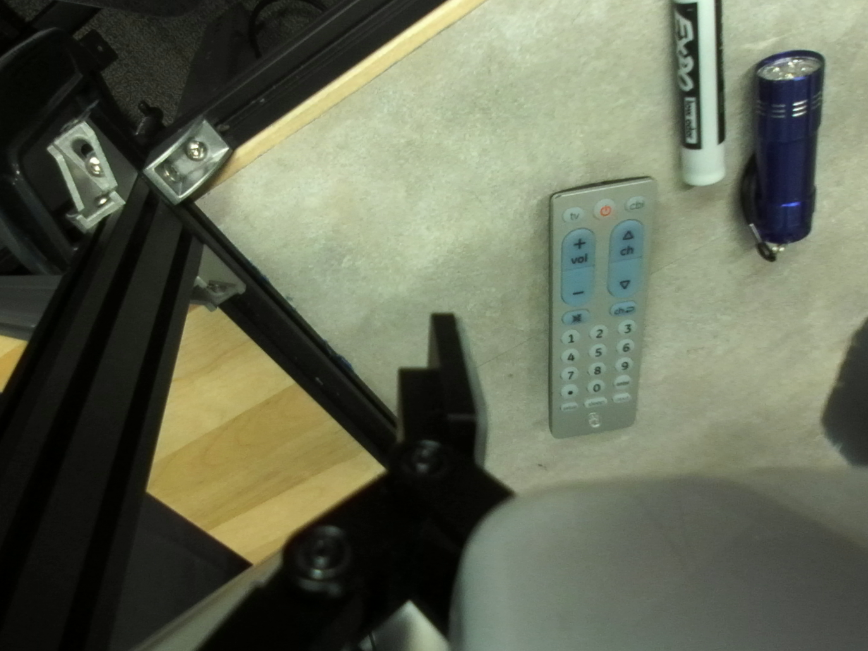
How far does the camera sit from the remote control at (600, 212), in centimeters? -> 31
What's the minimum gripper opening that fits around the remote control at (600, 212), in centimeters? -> 5
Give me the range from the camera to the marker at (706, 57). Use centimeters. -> 27
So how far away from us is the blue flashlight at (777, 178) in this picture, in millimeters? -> 306
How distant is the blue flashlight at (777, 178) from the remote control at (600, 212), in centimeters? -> 8
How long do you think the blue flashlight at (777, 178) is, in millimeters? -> 98
